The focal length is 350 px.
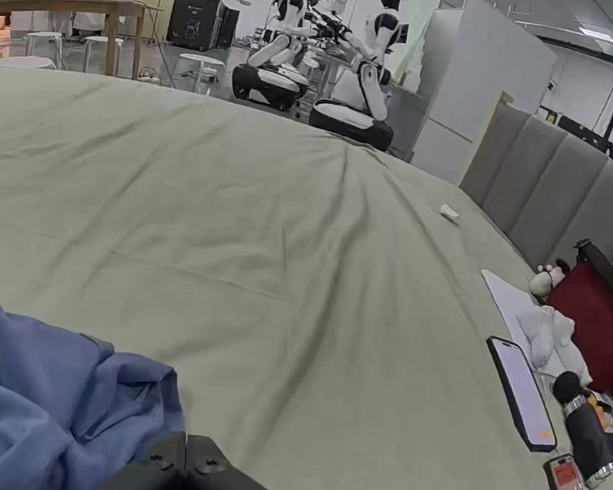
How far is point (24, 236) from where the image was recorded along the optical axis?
0.25 metres

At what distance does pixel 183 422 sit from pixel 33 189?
0.32m

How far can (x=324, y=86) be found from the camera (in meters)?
3.85

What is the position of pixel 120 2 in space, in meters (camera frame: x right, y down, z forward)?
(-0.787, -1.237, 1.304)

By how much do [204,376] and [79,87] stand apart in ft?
2.70

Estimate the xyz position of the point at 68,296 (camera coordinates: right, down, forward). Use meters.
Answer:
(-0.178, 0.037, 0.220)

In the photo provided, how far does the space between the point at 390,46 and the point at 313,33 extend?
0.89 meters

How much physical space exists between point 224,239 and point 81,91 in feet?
2.10

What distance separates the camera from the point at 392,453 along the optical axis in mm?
235

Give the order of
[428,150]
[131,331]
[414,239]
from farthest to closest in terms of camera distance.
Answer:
[428,150], [414,239], [131,331]

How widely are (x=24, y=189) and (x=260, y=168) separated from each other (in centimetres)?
36.6

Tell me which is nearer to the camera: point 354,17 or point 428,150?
point 428,150

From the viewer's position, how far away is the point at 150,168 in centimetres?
44.0

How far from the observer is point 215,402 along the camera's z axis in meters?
0.21

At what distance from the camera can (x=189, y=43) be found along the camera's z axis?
6737 millimetres

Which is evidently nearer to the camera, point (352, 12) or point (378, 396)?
point (378, 396)

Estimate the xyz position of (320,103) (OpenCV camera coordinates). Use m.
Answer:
(0.178, -1.227, 2.977)

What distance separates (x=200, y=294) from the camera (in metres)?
0.28

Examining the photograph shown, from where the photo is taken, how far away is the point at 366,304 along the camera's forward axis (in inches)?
14.76

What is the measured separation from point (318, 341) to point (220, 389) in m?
0.11

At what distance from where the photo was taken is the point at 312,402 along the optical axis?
24.4cm

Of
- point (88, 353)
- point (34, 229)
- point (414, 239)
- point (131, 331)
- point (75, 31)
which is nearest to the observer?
point (88, 353)

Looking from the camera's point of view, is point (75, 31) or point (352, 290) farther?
point (75, 31)
